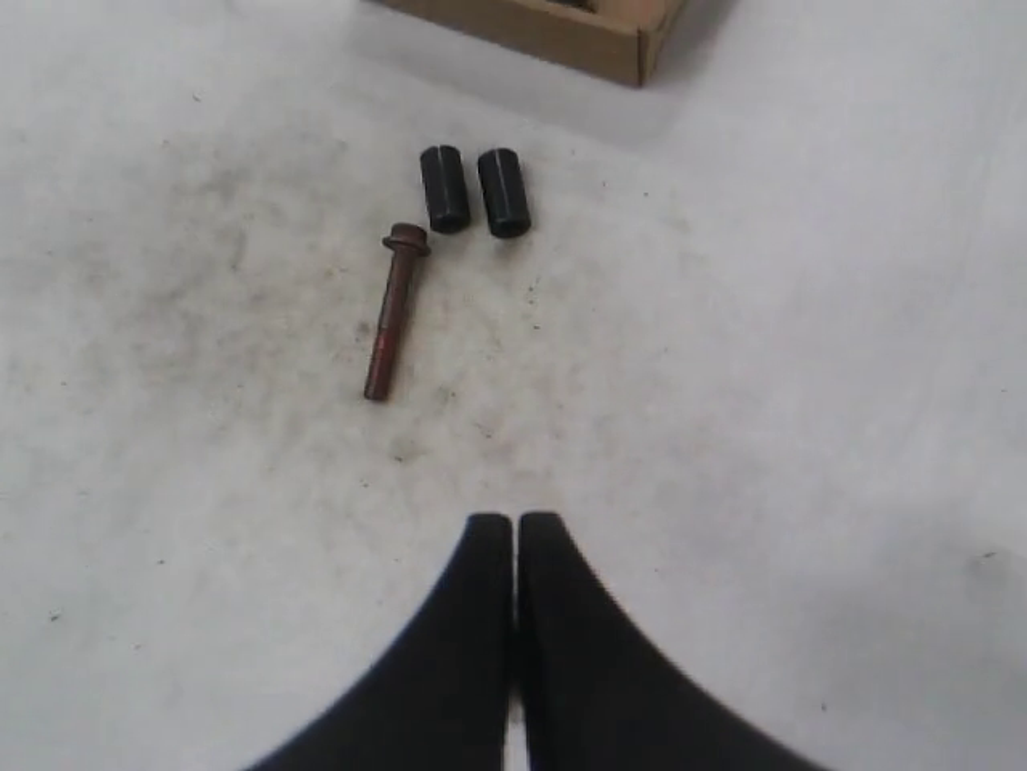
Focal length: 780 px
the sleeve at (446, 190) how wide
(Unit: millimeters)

17 millimeters

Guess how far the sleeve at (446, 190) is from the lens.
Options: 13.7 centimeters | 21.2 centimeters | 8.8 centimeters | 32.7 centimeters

32.7 centimeters

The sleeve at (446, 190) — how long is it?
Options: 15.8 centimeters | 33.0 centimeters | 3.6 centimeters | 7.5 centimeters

3.6 centimeters

